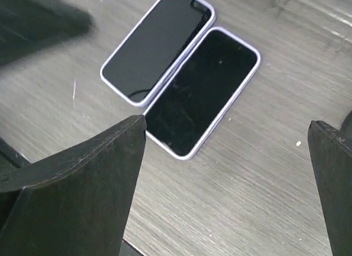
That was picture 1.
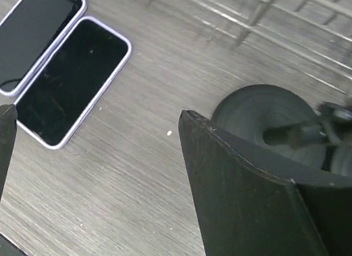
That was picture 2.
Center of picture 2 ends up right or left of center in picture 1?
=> right
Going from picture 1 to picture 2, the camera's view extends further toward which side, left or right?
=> right
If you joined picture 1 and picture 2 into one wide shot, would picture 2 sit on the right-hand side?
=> yes
